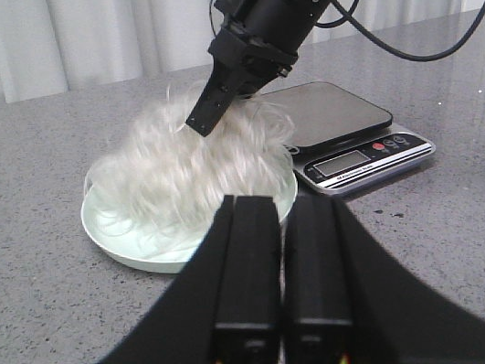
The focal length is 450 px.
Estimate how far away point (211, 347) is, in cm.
6.7
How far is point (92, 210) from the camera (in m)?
0.381
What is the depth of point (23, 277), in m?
0.333
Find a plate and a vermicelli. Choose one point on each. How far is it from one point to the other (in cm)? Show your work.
Plate: pixel (145, 253), depth: about 34.2 cm
Vermicelli: pixel (193, 166), depth: about 36.1 cm
Offset across the image: about 7.1 cm
Depth offset = 36.1 - 34.2 = 1.9 cm
Total distance = sqrt(offset across the image^2 + depth offset^2) = sqrt(7.1^2 + 1.9^2) = 7.3 cm
